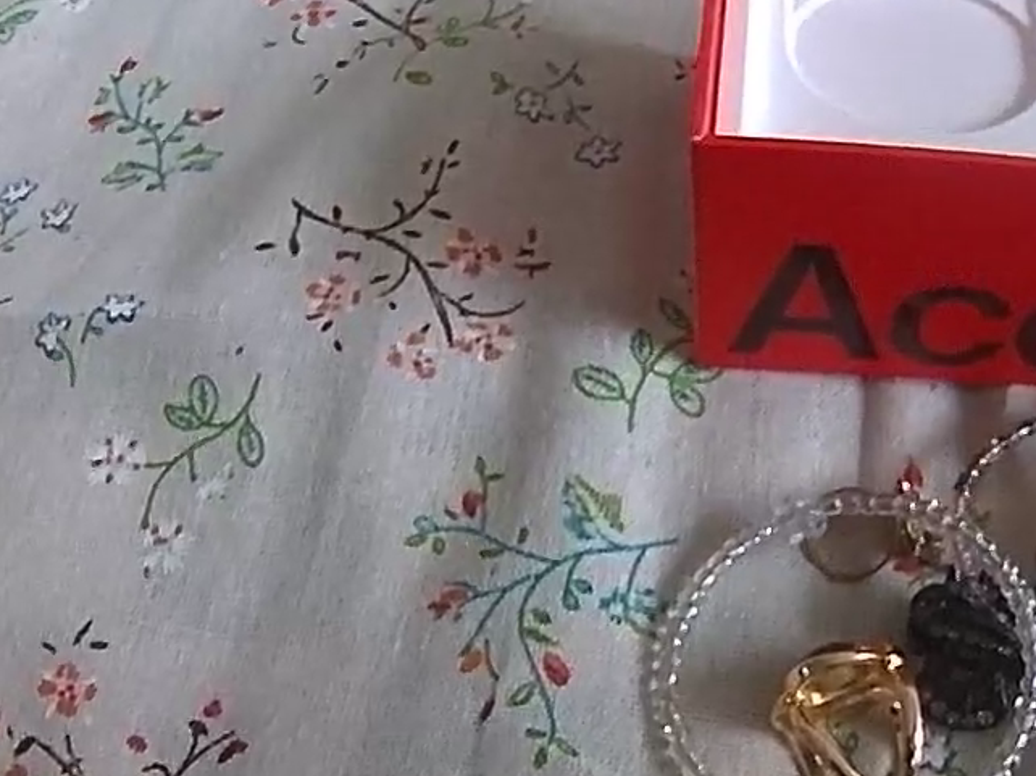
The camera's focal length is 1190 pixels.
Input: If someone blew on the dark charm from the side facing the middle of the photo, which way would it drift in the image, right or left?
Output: Right.
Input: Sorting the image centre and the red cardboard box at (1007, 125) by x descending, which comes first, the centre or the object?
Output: The object.
